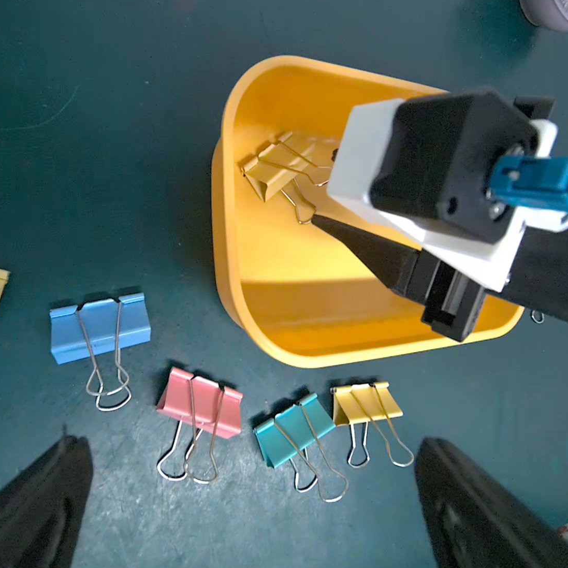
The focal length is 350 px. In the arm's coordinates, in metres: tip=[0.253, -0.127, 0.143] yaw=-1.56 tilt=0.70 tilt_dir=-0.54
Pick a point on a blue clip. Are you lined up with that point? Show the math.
Blue clip: at (99, 313)
Where the gripper would land if lowered straight down: (169, 372)
Error right in the image ≈ -0.041 m
Error up in the image ≈ 0.034 m
Image right, in the arm's axes = (cos(yaw), sin(yaw)) = (cos(-1.56), sin(-1.56)) = (0.011, -1.000)
Image up, in the arm's axes = (-sin(yaw), cos(yaw)) = (1.000, 0.011)
Move = error right × image right + error up × image up = -0.041 × (0.011, -1.000) + 0.034 × (1.000, 0.011) = (0.034, 0.041) m
Target = tip + move = (0.253, -0.127) + (0.034, 0.041) = (0.287, -0.086) m
Length of the move = √(0.034² + 0.041²) = 0.053 m
Lined up (within 0.02 m)? 0.053 ≥ 0.02, so no
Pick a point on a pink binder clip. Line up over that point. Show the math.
Pink binder clip: at (202, 404)
Where the gripper would land if lowered straight down: (169, 372)
Error right in the image ≈ 0.020 m
Error up in the image ≈ -0.018 m
Image right, in the arm's axes = (cos(yaw), sin(yaw)) = (cos(-1.56), sin(-1.56)) = (0.011, -1.000)
Image up, in the arm's axes = (-sin(yaw), cos(yaw)) = (1.000, 0.011)
Move = error right × image right + error up × image up = 0.020 × (0.011, -1.000) + (-0.018) × (1.000, 0.011) = (-0.018, -0.020) m
Target = tip + move = (0.253, -0.127) + (-0.018, -0.020) = (0.235, -0.147) m
Length of the move = √((-0.018)² + (-0.020)²) = 0.027 m
Lined up before moving (within 0.02 m)? 0.027 ≥ 0.02, so no
